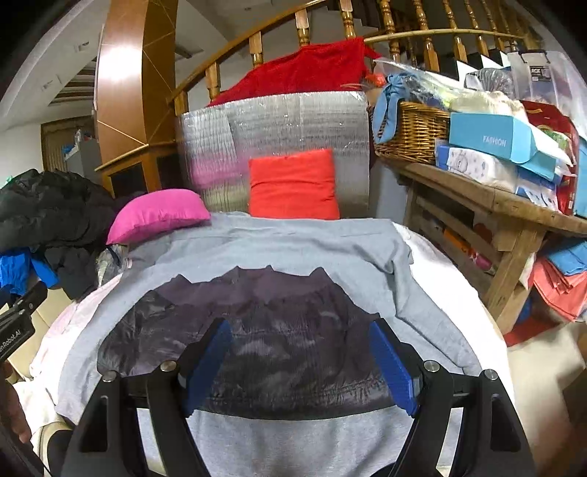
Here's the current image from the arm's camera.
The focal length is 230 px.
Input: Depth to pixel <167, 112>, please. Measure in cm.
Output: 91.6 centimetres.
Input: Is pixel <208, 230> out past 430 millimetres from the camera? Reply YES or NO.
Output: YES.
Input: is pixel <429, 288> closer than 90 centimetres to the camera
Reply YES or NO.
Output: YES.
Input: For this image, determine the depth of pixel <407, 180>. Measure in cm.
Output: 101.3 centimetres.
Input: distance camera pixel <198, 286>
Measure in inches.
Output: 19.5 inches.
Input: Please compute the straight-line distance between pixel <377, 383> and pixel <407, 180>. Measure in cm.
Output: 105.3 centimetres.
